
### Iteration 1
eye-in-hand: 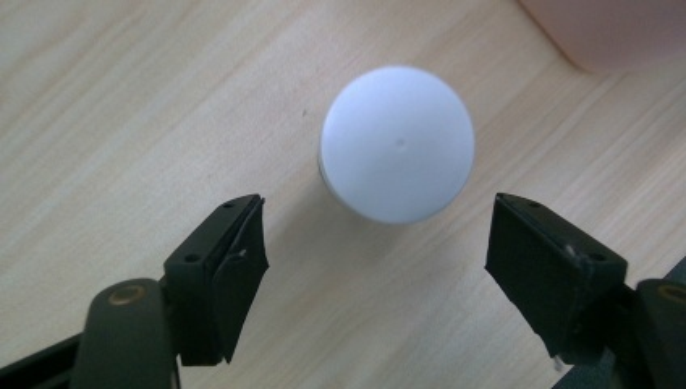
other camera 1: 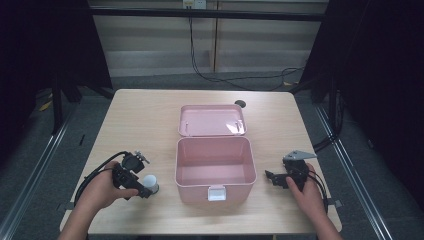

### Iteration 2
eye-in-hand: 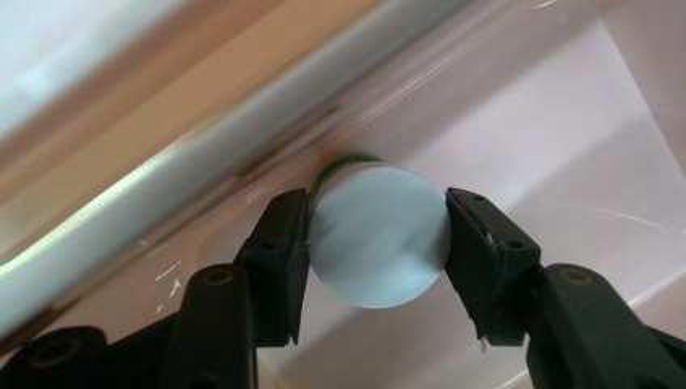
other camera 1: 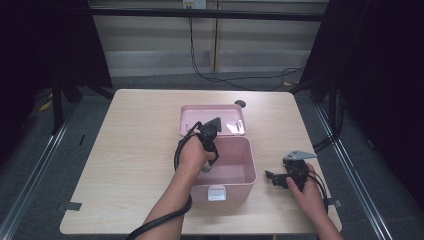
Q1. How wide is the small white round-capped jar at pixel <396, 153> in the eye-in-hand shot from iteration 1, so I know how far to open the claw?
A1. Approx. 39 mm.

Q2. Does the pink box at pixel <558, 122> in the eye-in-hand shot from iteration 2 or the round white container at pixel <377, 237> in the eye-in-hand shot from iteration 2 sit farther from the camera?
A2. The pink box.

